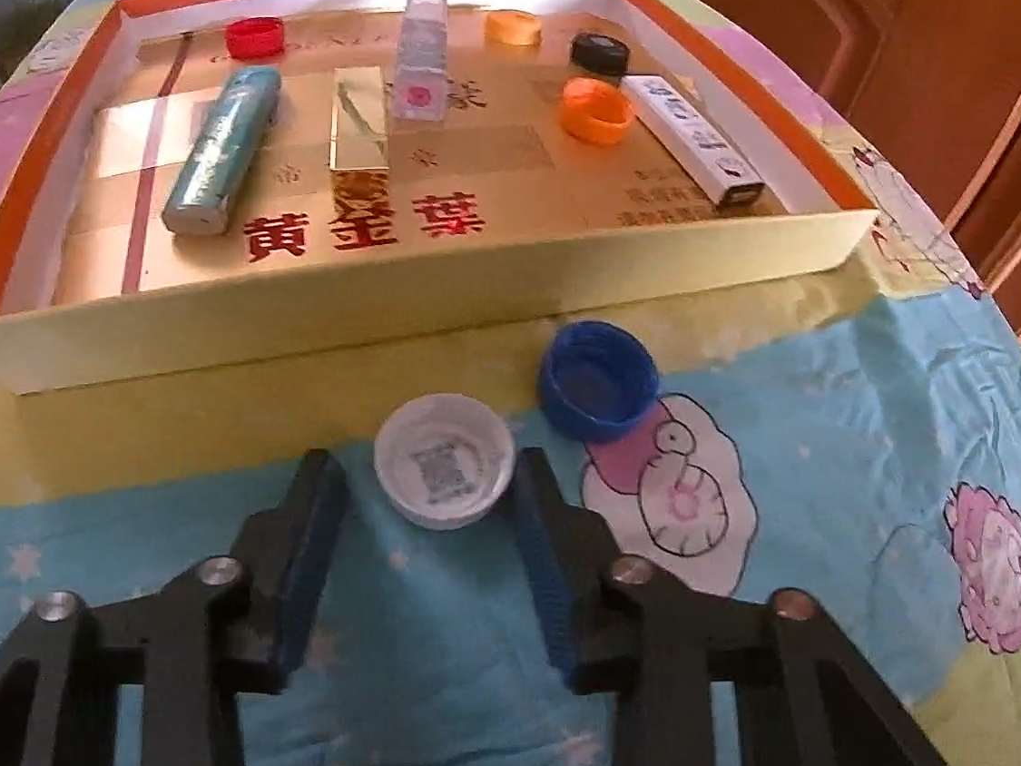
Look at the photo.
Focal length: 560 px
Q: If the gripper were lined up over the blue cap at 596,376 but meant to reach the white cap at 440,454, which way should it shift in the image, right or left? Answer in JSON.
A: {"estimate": "left"}
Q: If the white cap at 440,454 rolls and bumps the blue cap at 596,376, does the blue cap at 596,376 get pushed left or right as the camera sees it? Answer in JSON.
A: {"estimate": "right"}
